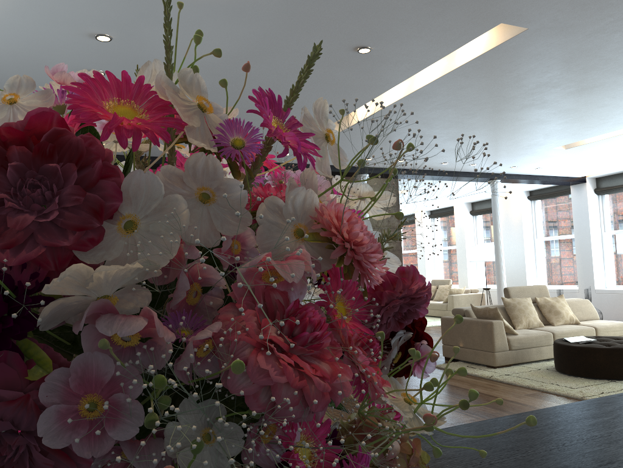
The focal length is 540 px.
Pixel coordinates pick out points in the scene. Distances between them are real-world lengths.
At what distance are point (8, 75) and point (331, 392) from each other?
16.5 ft

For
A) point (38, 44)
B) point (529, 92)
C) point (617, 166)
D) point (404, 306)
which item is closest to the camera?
point (404, 306)

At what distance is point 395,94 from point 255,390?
5585 millimetres

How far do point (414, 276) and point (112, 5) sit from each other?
3.52m

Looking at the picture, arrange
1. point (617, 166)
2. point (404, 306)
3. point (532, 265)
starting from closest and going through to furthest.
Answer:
point (404, 306)
point (617, 166)
point (532, 265)

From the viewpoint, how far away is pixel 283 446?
36 centimetres

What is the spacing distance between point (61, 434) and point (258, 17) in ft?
12.2

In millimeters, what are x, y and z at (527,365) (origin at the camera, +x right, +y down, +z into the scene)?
(2644, 1615, 6615)

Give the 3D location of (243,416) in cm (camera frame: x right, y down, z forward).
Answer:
(-3, 9, 28)

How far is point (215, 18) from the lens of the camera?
3.63 meters

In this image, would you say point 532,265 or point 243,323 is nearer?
point 243,323

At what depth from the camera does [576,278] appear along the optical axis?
11.9 meters

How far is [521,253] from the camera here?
507 inches

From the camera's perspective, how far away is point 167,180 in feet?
1.19

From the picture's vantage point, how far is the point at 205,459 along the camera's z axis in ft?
1.02

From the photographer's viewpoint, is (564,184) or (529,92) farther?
(564,184)

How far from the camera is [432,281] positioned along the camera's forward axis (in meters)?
14.8

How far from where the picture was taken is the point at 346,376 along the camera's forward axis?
328 millimetres

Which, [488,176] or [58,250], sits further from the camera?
[488,176]

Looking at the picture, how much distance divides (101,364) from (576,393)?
5.70 metres

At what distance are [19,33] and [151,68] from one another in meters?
4.02

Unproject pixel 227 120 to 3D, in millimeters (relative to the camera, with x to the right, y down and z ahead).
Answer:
(-55, -73, 351)

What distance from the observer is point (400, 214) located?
0.47 m
